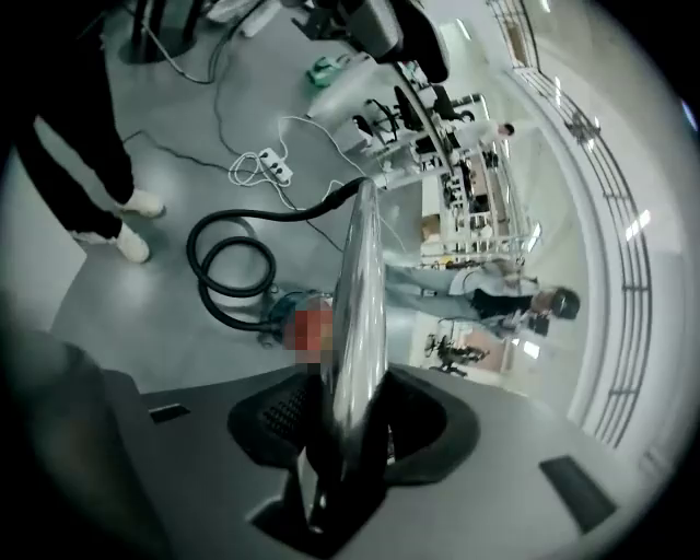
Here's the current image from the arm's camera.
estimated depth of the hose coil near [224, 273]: 28.0 inches.
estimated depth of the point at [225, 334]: 28.2 inches.
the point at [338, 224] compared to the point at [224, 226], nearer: The point at [224, 226].
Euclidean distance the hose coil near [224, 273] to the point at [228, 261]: 2.5 inches.
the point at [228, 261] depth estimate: 28.3 inches.
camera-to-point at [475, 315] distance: 38.3 inches.
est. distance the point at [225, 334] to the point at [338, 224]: 42.0 inches.
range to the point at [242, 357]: 30.5 inches.
